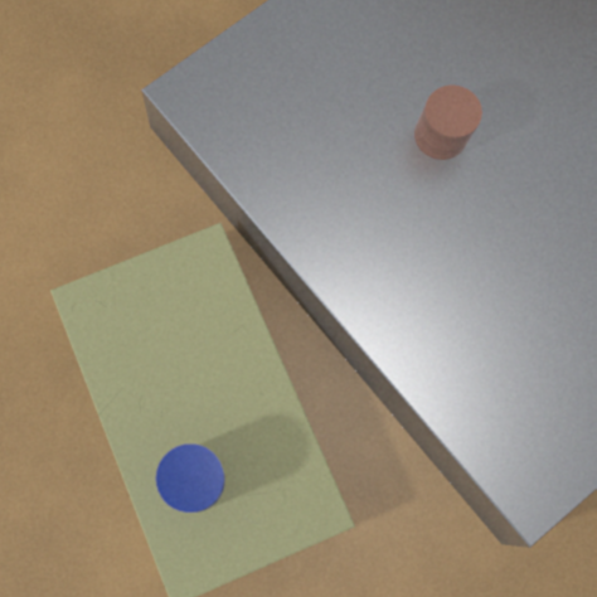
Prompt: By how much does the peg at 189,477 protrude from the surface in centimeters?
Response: 2.1

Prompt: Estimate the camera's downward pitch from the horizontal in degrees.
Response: 74

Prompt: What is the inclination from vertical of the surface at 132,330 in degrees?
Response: 90

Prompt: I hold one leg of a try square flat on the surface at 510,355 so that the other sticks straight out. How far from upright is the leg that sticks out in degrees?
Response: 0

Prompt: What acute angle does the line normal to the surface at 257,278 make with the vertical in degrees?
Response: 0

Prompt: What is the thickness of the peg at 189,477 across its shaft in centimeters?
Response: 2.1

